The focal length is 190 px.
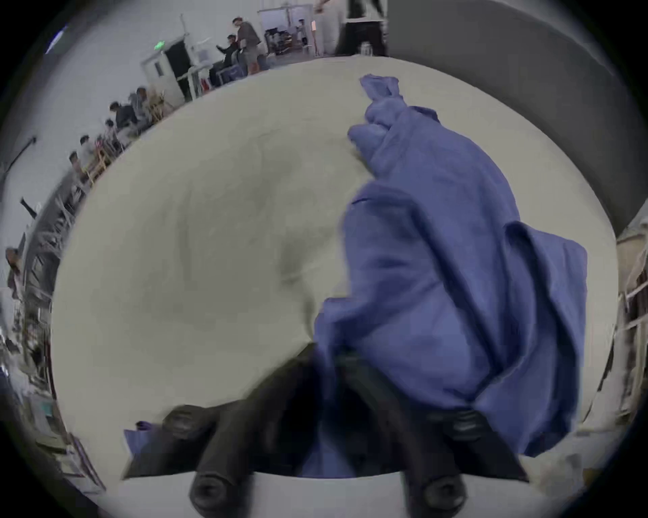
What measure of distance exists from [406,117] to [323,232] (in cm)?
21.2

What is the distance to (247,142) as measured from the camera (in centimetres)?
22.9

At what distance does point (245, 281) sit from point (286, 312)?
41 mm

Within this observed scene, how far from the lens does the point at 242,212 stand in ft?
0.551

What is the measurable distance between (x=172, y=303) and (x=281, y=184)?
0.154 meters

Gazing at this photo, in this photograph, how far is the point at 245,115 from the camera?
0.290 metres

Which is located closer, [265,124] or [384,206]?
[384,206]

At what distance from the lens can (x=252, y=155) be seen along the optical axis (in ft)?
0.688

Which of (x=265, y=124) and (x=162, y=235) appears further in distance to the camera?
(x=265, y=124)

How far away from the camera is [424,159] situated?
18.4cm

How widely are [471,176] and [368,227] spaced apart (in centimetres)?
15.3

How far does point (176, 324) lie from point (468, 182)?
0.330 meters

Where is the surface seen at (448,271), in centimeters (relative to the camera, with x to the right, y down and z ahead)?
(10.9, 1.1, 14.6)

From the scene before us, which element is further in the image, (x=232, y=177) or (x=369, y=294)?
(x=232, y=177)

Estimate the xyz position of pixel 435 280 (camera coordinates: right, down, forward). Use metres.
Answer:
(0.094, 0.017, 0.145)

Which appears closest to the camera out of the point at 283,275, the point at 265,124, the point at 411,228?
the point at 283,275

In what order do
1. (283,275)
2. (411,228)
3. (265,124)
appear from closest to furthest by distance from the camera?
1. (283,275)
2. (411,228)
3. (265,124)

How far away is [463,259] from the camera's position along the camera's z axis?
143 millimetres

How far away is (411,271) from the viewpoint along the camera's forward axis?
0.148 m

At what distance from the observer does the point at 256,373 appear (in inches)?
4.29

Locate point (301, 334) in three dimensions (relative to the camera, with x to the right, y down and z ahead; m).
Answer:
(-0.015, 0.049, 0.118)

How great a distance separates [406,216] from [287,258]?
11.7cm

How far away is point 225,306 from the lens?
0.430 ft
